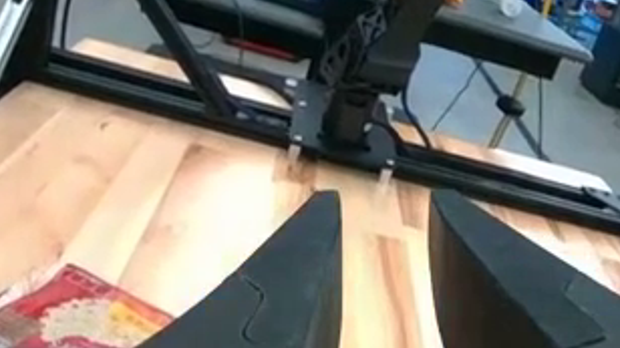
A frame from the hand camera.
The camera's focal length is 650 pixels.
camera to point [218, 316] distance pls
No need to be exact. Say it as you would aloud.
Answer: sixty-seven millimetres
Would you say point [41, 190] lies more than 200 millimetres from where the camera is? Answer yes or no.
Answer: yes
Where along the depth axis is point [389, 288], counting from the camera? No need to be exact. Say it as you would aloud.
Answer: five hundred sixty-eight millimetres
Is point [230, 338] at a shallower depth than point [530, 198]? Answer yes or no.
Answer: yes
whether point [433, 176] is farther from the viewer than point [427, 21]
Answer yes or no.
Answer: yes
